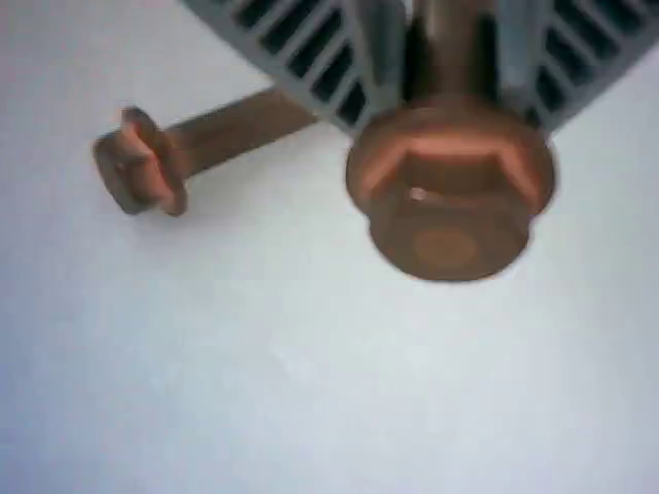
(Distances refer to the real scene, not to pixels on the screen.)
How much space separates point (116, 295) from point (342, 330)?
10.7 cm

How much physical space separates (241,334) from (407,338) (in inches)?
3.10

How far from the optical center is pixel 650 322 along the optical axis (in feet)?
0.678

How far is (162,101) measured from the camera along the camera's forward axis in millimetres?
180

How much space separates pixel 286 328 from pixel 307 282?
1.07 inches

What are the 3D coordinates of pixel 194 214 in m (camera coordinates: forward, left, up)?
(0.200, 0.053, 0.011)

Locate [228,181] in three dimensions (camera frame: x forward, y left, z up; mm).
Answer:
(193, 37, 24)

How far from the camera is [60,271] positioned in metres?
0.215

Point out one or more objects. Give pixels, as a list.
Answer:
- copper-coloured bolt (448, 189)

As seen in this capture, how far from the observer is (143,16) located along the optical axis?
16.7 cm

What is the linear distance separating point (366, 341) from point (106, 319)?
4.89 inches

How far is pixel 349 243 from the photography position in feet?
0.660

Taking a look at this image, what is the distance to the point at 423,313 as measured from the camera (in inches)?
8.42

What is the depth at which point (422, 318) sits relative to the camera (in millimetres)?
215

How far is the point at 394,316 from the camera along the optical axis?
0.707 feet
